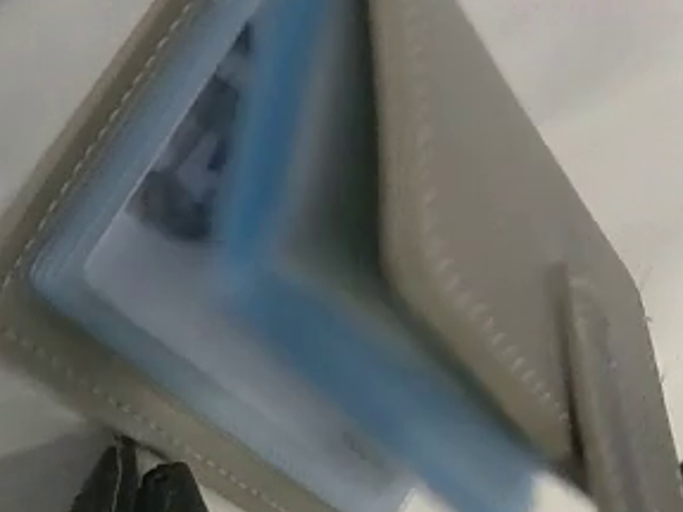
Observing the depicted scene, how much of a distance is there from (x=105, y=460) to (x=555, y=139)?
0.379 feet

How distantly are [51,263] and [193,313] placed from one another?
0.078ft

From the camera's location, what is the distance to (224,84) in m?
0.131

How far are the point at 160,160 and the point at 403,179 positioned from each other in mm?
47

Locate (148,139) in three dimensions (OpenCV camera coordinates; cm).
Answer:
(-2.6, -1.6, 12.8)

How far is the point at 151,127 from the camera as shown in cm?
12.8

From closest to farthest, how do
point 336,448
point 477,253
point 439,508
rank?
point 477,253 → point 336,448 → point 439,508

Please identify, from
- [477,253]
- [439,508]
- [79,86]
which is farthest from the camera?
[439,508]

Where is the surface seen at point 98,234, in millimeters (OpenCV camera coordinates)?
(-33, -3, 126)

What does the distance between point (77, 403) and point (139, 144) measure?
0.131ft

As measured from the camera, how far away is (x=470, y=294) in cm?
9.6

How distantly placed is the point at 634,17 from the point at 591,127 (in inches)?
0.92

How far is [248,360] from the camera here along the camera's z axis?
0.481 ft

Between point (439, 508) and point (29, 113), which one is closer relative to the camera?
point (29, 113)

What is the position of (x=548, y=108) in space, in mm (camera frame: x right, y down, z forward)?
(40, -29, 197)

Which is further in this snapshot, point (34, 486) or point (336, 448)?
point (336, 448)

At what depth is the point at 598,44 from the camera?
203 mm

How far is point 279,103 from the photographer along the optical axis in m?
0.129

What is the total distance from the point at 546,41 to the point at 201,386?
97 millimetres

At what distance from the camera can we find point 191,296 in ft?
0.451

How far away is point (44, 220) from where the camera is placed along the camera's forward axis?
125 mm

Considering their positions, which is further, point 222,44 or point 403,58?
point 222,44

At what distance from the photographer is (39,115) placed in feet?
0.399
